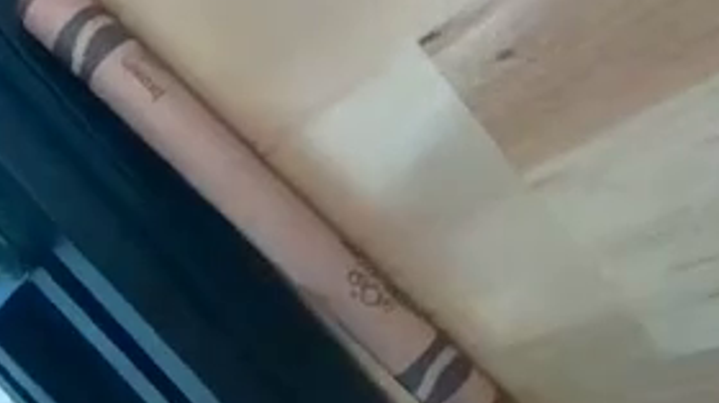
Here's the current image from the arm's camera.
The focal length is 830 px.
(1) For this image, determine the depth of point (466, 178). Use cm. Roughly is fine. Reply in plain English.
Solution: The depth of point (466, 178) is 10 centimeters.
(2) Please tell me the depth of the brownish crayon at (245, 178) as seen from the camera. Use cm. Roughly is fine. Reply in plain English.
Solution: Along the camera's viewing axis, the brownish crayon at (245, 178) is 11 centimeters out.
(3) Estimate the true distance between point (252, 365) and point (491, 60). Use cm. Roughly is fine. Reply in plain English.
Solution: Between point (252, 365) and point (491, 60), the distance is 5 centimeters.
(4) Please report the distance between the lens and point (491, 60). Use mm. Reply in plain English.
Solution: Relative to the camera, point (491, 60) sits at a depth of 88 millimeters.
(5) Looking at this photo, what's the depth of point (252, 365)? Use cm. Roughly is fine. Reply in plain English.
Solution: From the lens, point (252, 365) is about 12 centimeters away.
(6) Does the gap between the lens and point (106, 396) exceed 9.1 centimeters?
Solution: Yes.
